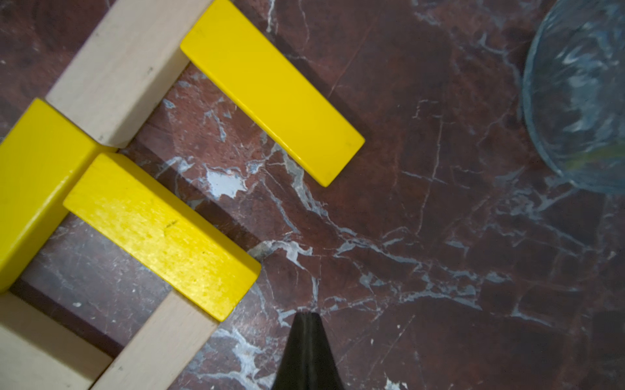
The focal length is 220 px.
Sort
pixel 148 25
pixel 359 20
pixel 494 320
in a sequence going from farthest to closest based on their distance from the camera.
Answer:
pixel 494 320
pixel 359 20
pixel 148 25

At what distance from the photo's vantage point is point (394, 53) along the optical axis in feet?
0.40

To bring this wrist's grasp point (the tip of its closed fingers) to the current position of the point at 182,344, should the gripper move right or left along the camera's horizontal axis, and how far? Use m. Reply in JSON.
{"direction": "left", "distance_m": 0.064}

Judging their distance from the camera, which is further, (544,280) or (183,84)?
(544,280)

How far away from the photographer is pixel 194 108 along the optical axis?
114mm

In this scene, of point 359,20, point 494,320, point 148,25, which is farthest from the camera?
point 494,320

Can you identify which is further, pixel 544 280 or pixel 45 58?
pixel 544 280

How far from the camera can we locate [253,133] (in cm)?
11.8

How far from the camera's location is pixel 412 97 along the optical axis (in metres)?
0.12

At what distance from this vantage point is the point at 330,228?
12.7cm

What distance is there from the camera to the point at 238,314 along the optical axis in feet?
0.42

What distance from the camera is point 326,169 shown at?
0.11 meters

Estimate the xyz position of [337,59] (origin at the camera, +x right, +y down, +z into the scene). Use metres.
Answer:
(0.017, -0.069, 0.119)

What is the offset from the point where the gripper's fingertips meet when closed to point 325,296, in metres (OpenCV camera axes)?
(0.011, 0.006, 0.036)

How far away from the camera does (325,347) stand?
0.07 meters

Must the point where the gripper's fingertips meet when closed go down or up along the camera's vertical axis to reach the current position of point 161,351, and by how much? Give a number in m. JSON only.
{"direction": "down", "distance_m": 0.023}

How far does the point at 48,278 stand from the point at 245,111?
0.13 m

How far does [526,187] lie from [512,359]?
0.11m

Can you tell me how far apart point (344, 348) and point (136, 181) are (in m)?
0.14

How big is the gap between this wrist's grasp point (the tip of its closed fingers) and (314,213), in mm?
51

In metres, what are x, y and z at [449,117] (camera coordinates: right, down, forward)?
(0.083, -0.043, 0.127)

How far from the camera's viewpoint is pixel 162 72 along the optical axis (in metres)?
0.10

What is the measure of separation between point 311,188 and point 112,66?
0.344 feet

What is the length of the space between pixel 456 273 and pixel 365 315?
0.06 meters

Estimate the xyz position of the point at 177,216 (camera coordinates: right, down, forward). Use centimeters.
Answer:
(-6.1, 0.9, 10.5)

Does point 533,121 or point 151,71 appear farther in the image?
point 533,121

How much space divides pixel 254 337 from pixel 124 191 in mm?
100
